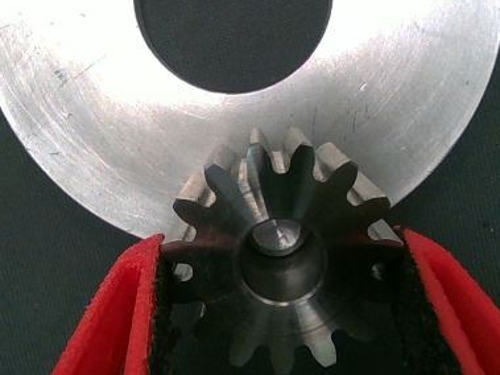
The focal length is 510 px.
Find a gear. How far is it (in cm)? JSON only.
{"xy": [288, 244], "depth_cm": 9.3}
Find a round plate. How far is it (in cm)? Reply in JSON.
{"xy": [391, 86], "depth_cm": 12.6}
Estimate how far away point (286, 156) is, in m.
0.096
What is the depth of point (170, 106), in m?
0.129
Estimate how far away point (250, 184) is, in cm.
8.9
